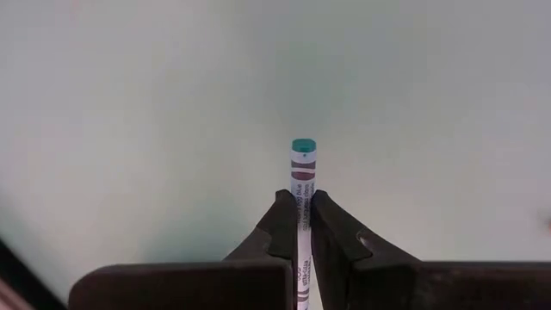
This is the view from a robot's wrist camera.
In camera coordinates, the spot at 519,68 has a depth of 0.11 meters.
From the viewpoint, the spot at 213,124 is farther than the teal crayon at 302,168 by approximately 0.04 meters.
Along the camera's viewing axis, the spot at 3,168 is 0.17 meters out.
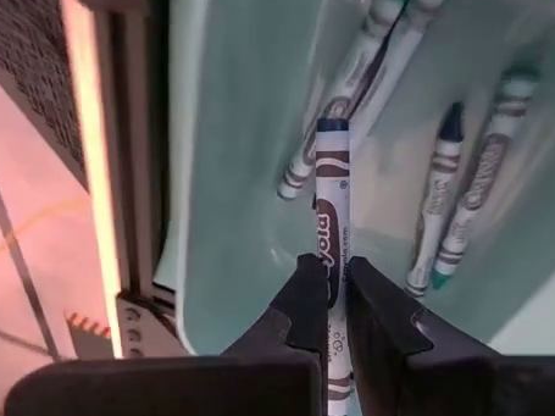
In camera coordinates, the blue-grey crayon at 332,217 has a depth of 0.10 meters.
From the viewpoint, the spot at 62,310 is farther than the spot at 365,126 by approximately 2.06 meters.
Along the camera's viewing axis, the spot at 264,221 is 0.17 meters out.
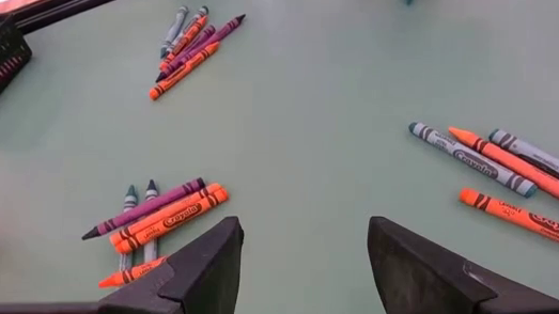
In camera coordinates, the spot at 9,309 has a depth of 0.03 meters.
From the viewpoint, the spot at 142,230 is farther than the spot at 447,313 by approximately 0.17 meters.
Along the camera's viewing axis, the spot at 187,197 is 0.25 meters out.
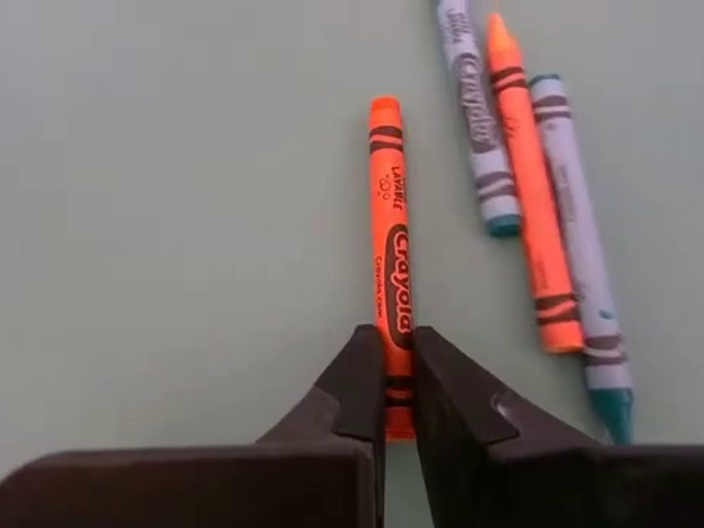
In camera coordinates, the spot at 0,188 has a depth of 0.14 meters.
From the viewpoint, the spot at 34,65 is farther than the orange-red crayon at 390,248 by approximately 0.05 meters.
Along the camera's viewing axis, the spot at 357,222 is 0.13 meters out.
